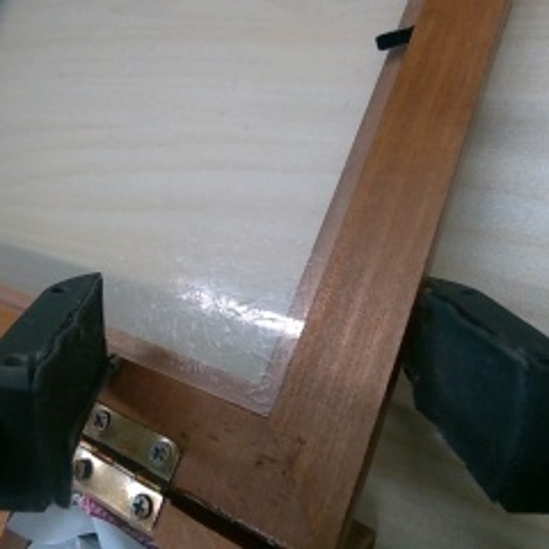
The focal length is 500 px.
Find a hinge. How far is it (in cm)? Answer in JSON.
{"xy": [124, 458], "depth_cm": 9.8}
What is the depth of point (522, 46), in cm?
13.3
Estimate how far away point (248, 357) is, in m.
0.144
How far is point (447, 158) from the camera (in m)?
0.086
